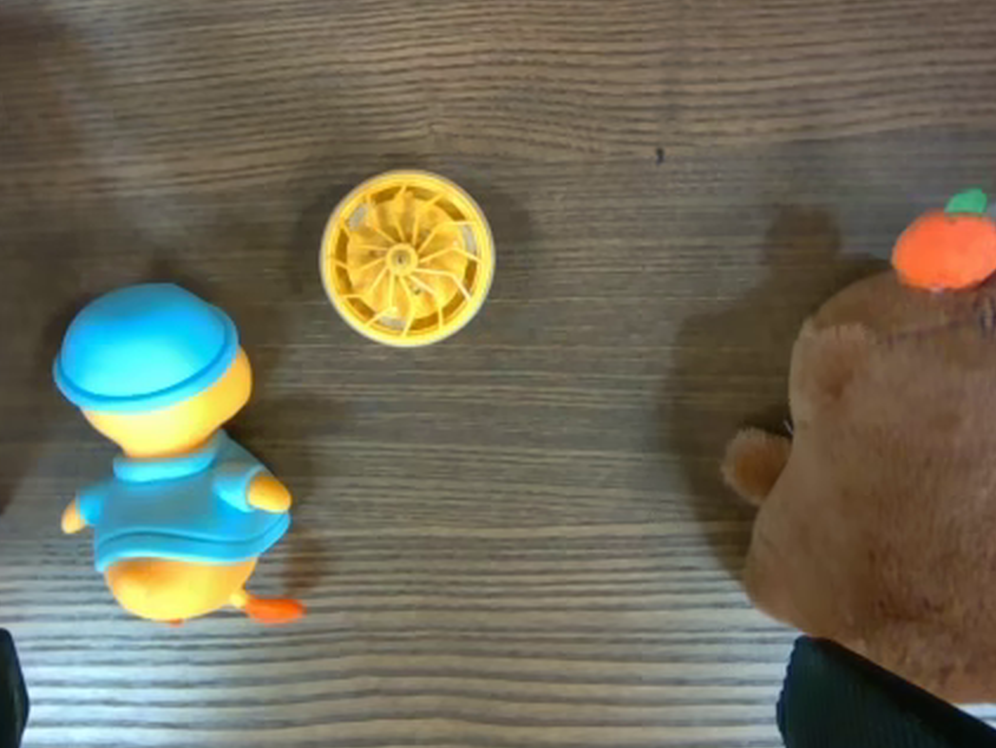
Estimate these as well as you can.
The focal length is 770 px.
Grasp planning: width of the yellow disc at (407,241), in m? roughly 0.05 metres
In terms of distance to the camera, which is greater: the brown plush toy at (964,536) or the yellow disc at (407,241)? the yellow disc
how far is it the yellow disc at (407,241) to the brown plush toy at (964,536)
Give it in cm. roughly 16 centimetres
